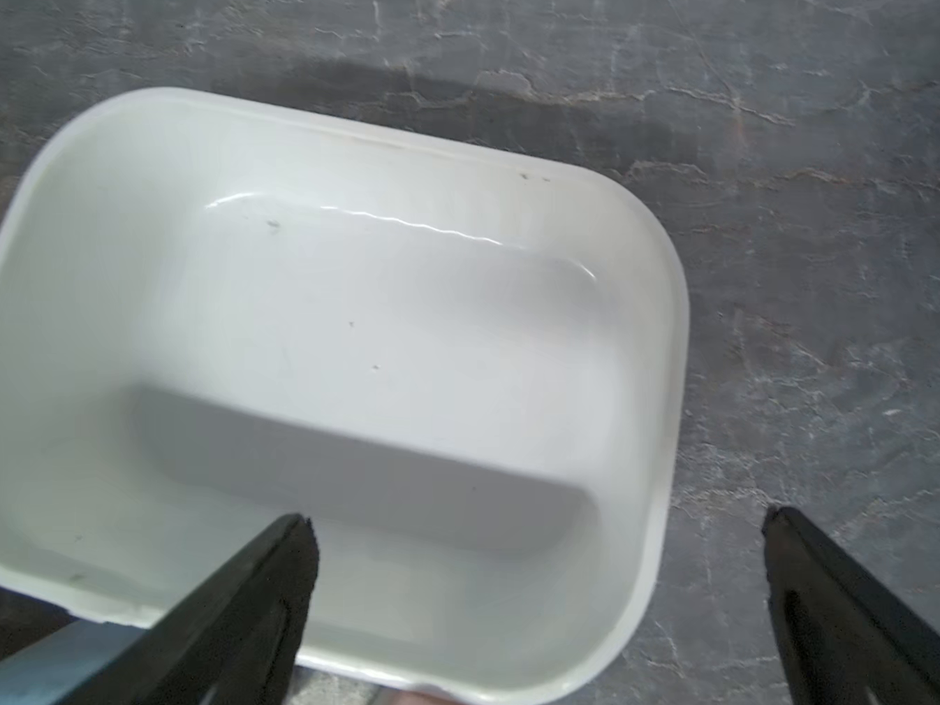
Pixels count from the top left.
Are the gripper fingertips closer than 3.8 in to the white bin near (355, 324)?
A) No B) Yes
=> A
